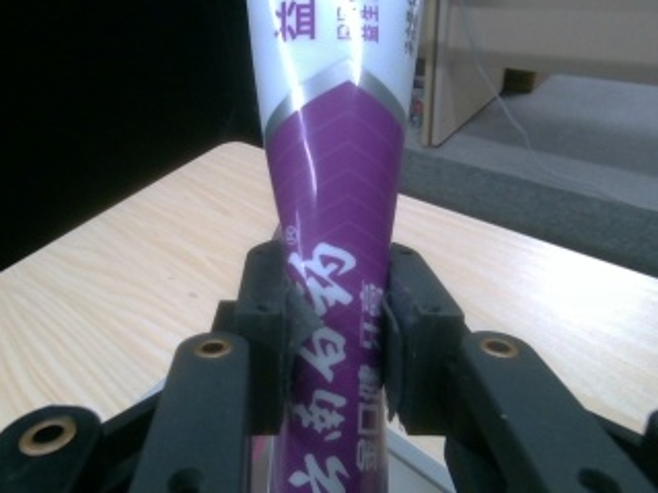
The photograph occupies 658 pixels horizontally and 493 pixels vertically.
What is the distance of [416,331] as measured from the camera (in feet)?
0.248

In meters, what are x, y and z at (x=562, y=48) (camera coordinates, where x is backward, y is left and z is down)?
(-1.264, -0.627, -0.537)

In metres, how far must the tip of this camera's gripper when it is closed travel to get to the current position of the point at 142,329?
0.268

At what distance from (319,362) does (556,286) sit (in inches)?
11.80

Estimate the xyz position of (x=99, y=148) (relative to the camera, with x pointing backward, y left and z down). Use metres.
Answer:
(-0.576, 0.309, -0.132)

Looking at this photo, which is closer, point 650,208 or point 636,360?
point 636,360

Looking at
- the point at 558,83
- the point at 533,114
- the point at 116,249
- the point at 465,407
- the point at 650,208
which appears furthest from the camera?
the point at 558,83

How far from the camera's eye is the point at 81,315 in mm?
348

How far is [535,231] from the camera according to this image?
1.322 metres

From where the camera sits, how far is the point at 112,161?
596 millimetres

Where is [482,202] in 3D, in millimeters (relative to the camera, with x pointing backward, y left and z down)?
(-1446, -474, -138)

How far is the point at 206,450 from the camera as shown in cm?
4.9

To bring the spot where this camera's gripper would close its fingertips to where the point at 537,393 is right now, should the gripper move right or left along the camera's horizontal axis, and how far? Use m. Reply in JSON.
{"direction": "right", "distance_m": 0.030}

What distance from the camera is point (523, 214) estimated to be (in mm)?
1382

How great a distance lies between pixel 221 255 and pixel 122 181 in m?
0.321

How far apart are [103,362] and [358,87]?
308 millimetres

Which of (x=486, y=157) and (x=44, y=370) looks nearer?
(x=44, y=370)

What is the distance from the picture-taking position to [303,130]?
0.266 feet

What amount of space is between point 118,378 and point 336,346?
273 millimetres

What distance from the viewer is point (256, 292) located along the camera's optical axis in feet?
0.257

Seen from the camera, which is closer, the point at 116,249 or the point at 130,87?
the point at 116,249

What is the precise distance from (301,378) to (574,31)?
143.6 centimetres

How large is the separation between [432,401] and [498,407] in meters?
0.020

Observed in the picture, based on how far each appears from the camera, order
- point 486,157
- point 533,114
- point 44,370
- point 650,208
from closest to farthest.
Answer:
point 44,370 < point 650,208 < point 486,157 < point 533,114

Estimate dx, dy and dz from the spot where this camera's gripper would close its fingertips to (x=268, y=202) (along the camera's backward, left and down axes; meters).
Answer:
(-0.335, 0.060, -0.051)

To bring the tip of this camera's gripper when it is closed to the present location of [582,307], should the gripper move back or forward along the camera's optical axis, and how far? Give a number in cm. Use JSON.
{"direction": "forward", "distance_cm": 20.6}

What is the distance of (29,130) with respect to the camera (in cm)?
50.0
